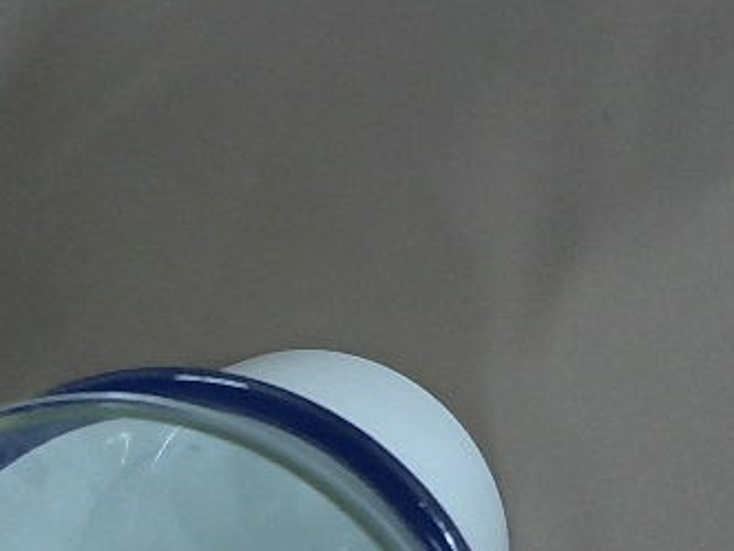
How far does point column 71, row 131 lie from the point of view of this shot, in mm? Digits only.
277

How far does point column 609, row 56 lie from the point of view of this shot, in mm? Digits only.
250

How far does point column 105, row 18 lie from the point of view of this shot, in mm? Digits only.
274

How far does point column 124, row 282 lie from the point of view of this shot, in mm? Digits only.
275

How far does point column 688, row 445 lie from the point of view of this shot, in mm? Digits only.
250

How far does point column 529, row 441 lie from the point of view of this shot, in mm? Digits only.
257

